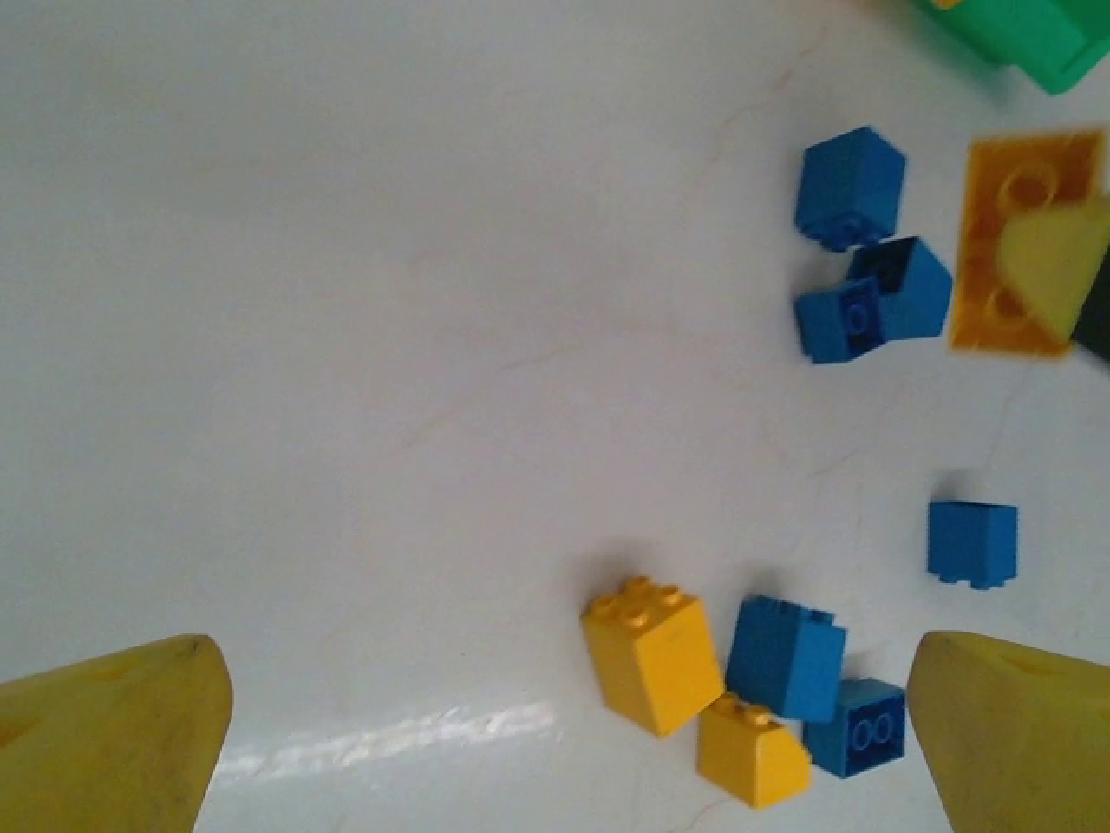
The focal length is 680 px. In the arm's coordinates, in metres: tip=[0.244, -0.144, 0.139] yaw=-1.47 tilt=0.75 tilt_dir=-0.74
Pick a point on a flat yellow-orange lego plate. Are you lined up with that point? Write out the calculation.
Flat yellow-orange lego plate: pixel (1006, 209)
Spot straight below the gripper: (323, 548)
Offset right in the picture ≈ 0.160 m
Offset up in the picture ≈ 0.093 m
Picture right, in the arm's axes = (cos(yaw), sin(yaw)) = (cos(-1.47), sin(-1.47)) = (0.101, -0.995)
Picture up, in the arm's axes = (-sin(yaw), cos(yaw)) = (0.995, 0.101)
Move = offset right * picture right + offset up * picture up = 0.160 * (0.101, -0.995) + 0.093 * (0.995, 0.101) = (0.109, -0.150) m
Goal = tip + move = (0.244, -0.144) + (0.109, -0.150) = (0.353, -0.294) m
Distance to move = sqrt(0.109^2 + (-0.150)^2) = 0.185 m
Lined up (within 0.02 m)? 0.185 >= 0.02, so no
